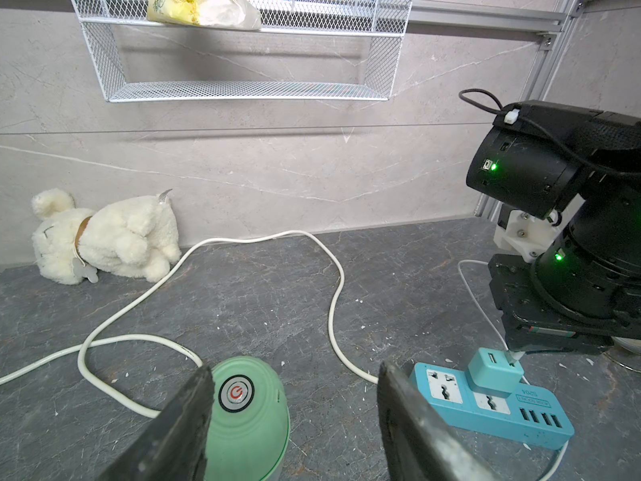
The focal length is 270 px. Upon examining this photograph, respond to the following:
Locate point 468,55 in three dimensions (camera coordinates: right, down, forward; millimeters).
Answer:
(320, -379, 606)

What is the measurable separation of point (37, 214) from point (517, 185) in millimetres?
697

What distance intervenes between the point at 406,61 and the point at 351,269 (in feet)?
1.378

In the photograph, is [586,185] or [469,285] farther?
[469,285]

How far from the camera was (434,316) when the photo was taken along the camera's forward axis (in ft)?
1.558

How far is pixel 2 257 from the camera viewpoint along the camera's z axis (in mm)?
481

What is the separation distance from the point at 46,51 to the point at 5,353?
0.423m

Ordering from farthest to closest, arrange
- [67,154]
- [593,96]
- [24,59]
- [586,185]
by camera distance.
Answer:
[593,96]
[67,154]
[24,59]
[586,185]

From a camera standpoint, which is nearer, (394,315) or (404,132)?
(394,315)

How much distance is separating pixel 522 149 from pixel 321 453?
12.80 inches

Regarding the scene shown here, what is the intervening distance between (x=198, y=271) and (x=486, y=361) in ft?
1.521

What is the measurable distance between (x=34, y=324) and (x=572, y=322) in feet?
2.134

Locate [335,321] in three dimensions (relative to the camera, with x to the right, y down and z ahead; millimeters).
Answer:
(21, 121, 445)

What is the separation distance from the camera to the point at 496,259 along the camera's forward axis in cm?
27.0

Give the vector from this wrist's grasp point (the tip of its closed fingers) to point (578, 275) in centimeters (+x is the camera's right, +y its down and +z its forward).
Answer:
(19.3, -2.3, 11.7)

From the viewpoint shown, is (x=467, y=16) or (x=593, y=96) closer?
(x=467, y=16)

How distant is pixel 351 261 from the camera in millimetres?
574

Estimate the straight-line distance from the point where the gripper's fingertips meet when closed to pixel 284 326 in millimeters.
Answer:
341

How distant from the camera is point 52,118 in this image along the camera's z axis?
0.410m

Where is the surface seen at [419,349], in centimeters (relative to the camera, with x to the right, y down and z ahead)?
(14.3, 15.0, 41.9)

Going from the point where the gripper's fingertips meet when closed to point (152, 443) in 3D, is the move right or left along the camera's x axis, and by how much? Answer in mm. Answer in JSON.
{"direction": "left", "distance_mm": 30}

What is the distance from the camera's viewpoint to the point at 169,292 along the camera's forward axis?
17.91 inches

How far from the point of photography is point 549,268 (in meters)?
0.230

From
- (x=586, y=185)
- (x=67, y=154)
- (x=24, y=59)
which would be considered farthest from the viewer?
(x=67, y=154)

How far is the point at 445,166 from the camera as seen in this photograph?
0.726m

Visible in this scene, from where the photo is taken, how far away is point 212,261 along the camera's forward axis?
1.752 feet

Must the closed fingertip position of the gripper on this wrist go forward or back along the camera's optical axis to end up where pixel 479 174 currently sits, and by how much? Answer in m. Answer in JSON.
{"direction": "forward", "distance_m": 0.131}
